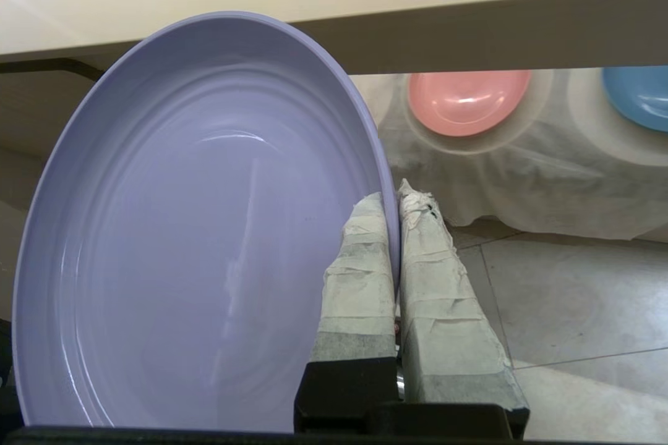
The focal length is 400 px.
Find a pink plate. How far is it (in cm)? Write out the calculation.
Pixel: (461, 102)
Edges: (409, 105), (519, 102)
Span in pixels = √((519 − 409)² + (105 − 102)²) = 110 px
Real span ≈ 18.0 cm
Distance from the camera = focal length × real span / span in pixels = 400 × 18.0 / 110 = 65.5 cm
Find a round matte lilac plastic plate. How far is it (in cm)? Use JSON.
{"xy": [216, 162], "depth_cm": 18.2}
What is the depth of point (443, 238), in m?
0.11
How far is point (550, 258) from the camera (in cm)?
102.7
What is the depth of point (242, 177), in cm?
17.6
